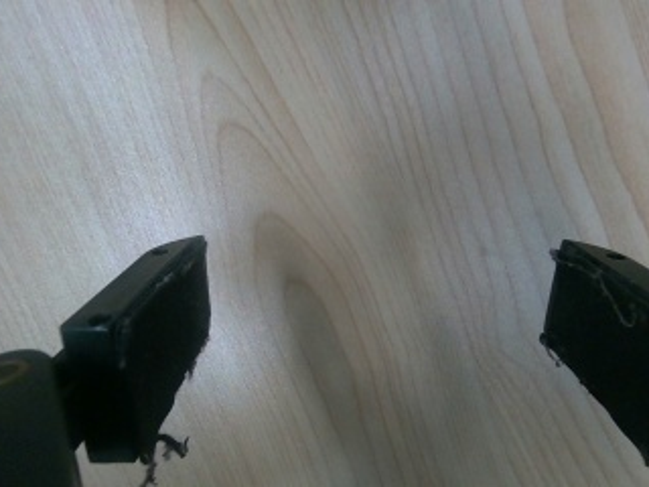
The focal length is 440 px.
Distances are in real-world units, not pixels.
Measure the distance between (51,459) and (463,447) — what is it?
13.3 cm

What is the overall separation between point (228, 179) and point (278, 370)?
0.062m

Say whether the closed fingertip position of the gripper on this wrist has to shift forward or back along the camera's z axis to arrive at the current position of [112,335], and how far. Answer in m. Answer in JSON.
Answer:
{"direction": "back", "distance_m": 0.049}

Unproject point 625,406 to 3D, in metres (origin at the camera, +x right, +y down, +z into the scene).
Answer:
(0.052, 0.028, 0.075)

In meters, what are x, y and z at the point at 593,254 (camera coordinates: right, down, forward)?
(0.053, 0.002, 0.085)

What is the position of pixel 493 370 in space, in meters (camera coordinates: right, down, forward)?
(0.057, 0.042, 0.146)

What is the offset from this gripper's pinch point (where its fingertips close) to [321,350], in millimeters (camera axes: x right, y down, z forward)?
(-12, 28, 29)

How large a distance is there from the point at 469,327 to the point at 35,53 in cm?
15.7

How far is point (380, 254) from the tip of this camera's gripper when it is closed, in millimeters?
29

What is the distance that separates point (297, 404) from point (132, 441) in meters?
0.080

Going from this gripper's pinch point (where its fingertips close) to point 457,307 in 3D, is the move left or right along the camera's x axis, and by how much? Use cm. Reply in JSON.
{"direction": "right", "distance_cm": 3.2}

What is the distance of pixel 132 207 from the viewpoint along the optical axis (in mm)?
134

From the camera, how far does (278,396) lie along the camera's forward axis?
14.2 cm

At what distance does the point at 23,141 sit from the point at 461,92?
0.438 ft

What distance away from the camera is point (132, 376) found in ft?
0.220

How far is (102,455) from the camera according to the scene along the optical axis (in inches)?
2.71

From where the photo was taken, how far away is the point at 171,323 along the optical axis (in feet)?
0.261

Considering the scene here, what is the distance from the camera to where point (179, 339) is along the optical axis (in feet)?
0.272

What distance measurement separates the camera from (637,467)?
15.2 centimetres

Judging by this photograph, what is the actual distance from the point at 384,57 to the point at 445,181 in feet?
0.141

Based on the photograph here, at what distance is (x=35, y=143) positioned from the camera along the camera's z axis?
131 mm

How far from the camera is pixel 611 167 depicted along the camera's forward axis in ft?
0.469
